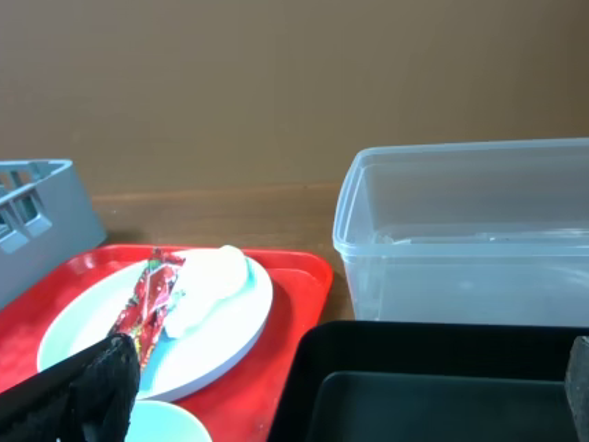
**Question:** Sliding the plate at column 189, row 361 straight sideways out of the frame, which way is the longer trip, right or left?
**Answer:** right

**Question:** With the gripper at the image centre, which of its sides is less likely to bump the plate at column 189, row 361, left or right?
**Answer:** right

